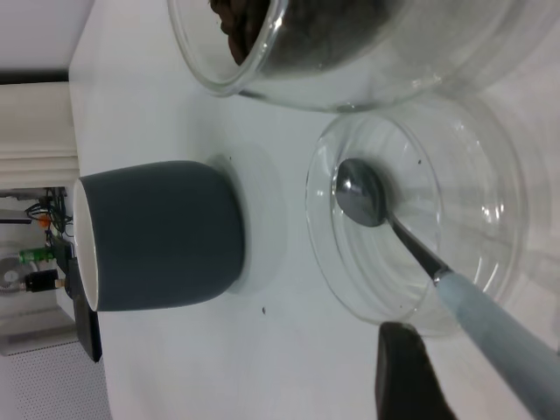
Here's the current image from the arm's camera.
What distance is the spot at <248, 143> from the camera at in cm? 30.4 cm
If you stretched a string from the spot at <514, 299> straight to the spot at <283, 192>, how long would it be in cm? 13.9 cm
Next: the spot at <283, 192> or the spot at <514, 299>, which is closer to the camera? the spot at <514, 299>
Work out which of the spot at <502, 226> and the spot at <25, 335> is closer to the camera. the spot at <502, 226>
What's the length of the vector from the spot at <426, 172> to the spot at <25, 335> in cm? 304.7 cm
Identify whichever of the spot at <426, 172> and the spot at <554, 219> lies farther from the camera. the spot at <426, 172>
